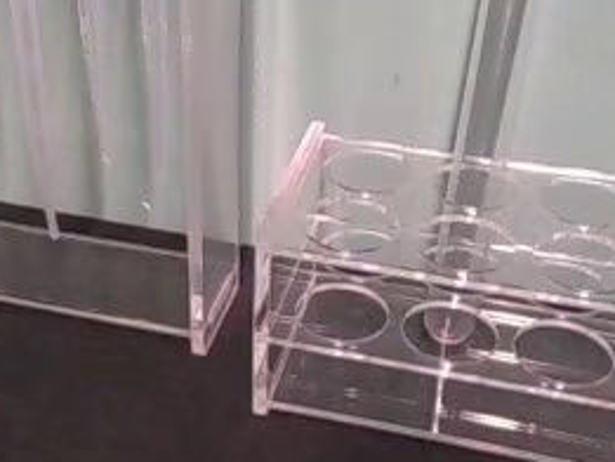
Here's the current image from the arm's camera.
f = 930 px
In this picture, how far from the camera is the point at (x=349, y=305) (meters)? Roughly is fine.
roughly 0.35 meters
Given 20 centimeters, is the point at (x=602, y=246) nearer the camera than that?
nope
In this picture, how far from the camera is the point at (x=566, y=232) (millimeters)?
roughly 342 millimeters
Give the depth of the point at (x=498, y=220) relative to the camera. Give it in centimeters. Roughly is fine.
roughly 34 centimeters
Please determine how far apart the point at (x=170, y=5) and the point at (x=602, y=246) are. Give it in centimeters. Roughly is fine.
roughly 18 centimeters
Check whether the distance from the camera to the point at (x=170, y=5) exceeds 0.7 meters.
nope
